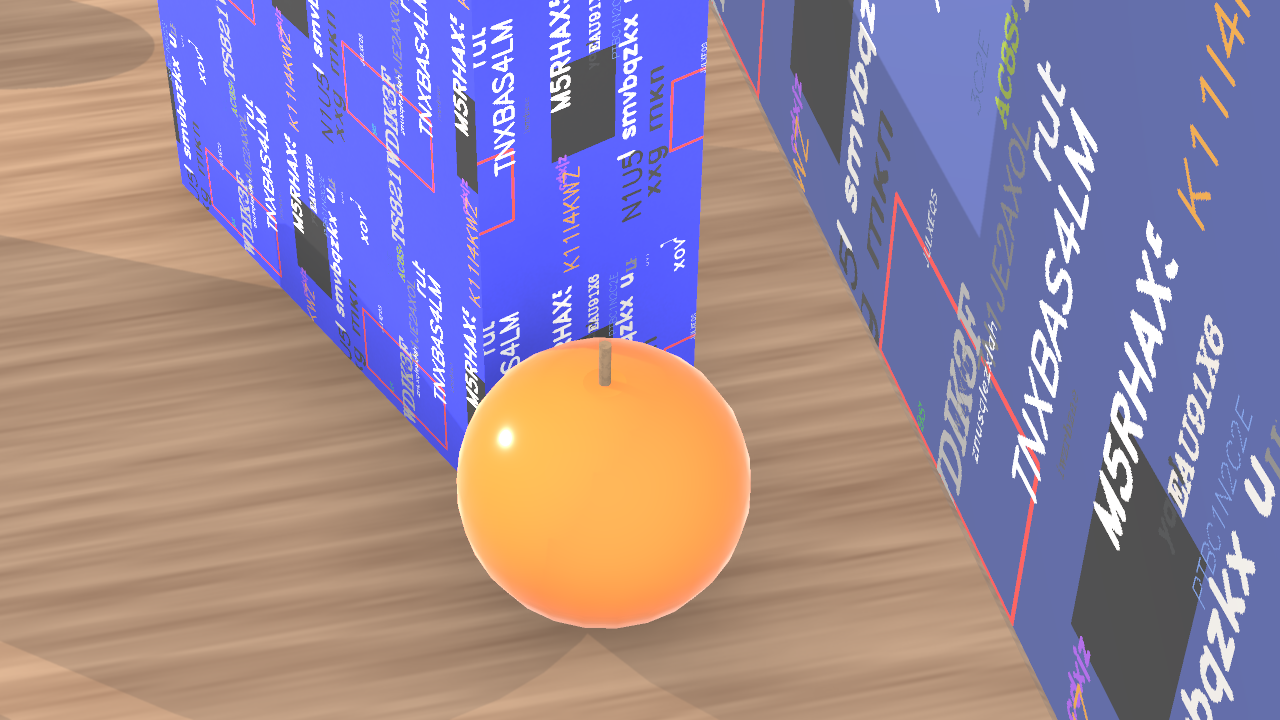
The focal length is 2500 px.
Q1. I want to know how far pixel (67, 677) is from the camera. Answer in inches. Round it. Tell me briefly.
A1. Maybe 20 inches.

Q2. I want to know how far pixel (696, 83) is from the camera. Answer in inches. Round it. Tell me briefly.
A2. Maybe 20 inches.

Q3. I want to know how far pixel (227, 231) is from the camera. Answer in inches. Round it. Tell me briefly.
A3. Maybe 25 inches.

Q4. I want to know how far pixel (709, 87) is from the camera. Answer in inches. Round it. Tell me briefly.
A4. Maybe 27 inches.

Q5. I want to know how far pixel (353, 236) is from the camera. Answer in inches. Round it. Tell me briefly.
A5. Maybe 22 inches.

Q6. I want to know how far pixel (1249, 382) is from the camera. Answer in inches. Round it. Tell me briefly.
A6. Maybe 20 inches.

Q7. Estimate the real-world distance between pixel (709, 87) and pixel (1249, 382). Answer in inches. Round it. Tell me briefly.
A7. approx 8 inches

